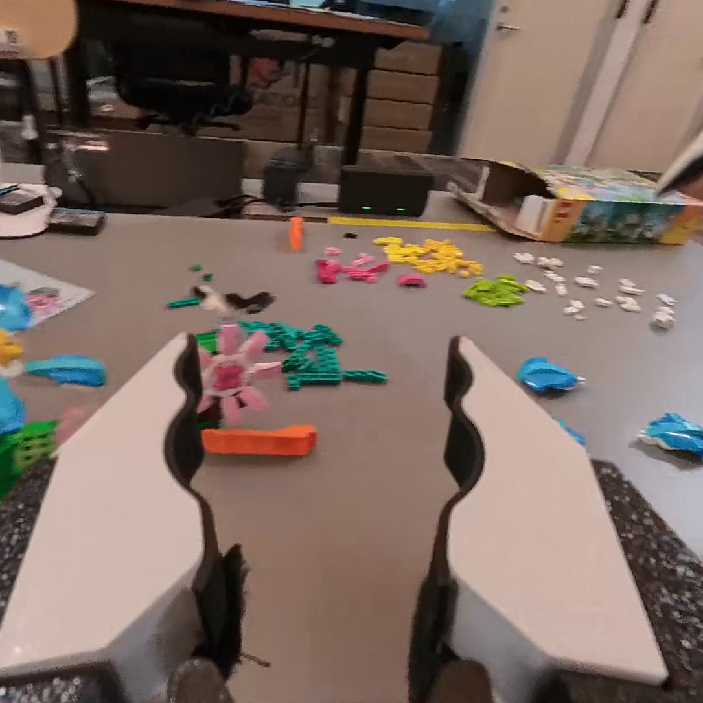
Depth reading at the spot at pixel 2,67? (Unit: centimeters) No need to be exact.

219 centimetres.

Figure out whether the spot at pixel 380,385 or the lego box @ 598,209 is nearer the camera.

The spot at pixel 380,385.

Estimate the distance that separates the spot at pixel 648,151 and the spot at pixel 127,50. (Unit: centimeters) No need to be exact.

445 centimetres.

How far from the camera would you say the pink flower @ 231,377 is? (Unit: centimeters) No need to be exact.

29 centimetres.

So is the spot at pixel 132,86 further from the camera than 100 centimetres, would you say? Write 1 for yes and 0 for no.

1

Say how far the pink flower @ 231,377 is from the lego box @ 598,209. (Unit: centimeters) No need to be exact.

64 centimetres.

